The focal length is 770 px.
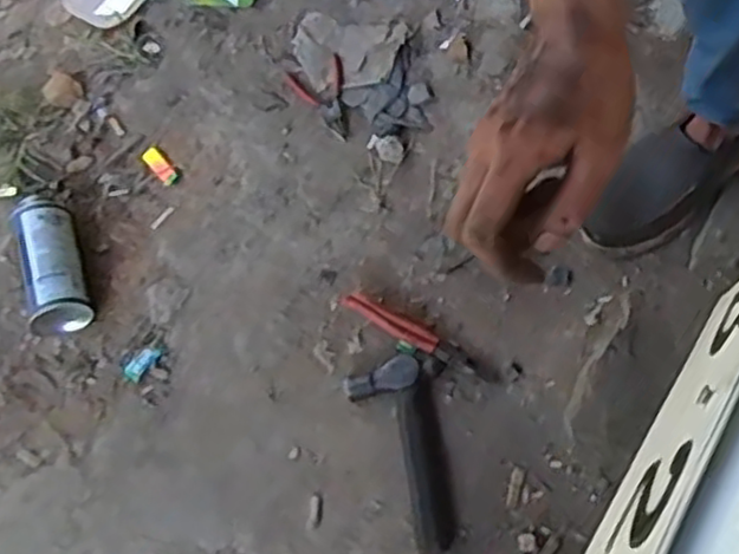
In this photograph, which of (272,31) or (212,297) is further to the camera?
(272,31)

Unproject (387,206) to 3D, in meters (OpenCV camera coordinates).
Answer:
(0.029, -0.096, 1.022)

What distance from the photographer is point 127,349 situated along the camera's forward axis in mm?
1021

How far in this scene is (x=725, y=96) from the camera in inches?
29.76

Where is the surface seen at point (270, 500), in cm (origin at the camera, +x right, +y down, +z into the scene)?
(-9.5, 23.0, 89.9)

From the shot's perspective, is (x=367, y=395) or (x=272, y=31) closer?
(x=367, y=395)

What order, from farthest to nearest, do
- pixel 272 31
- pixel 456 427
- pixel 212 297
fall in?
pixel 272 31 → pixel 212 297 → pixel 456 427

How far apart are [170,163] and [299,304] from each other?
0.995ft

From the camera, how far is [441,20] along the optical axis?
1109 millimetres

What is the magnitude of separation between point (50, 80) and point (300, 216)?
47.3 cm

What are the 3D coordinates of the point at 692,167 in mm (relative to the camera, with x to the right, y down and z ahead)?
(382, -128, 852)

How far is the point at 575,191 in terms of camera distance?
38.8 cm

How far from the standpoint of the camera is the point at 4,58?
1.275 metres

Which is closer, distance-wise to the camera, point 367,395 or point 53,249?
point 367,395

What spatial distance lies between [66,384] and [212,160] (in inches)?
12.93

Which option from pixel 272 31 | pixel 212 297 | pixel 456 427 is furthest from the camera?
pixel 272 31

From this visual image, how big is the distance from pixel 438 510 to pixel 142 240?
1.727 feet

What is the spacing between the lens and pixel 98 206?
1.121m

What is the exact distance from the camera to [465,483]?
0.866 meters

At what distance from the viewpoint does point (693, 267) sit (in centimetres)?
84.6

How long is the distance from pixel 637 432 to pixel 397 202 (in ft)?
1.363

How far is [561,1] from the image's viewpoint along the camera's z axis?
0.399 metres

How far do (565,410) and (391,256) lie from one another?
29.1cm
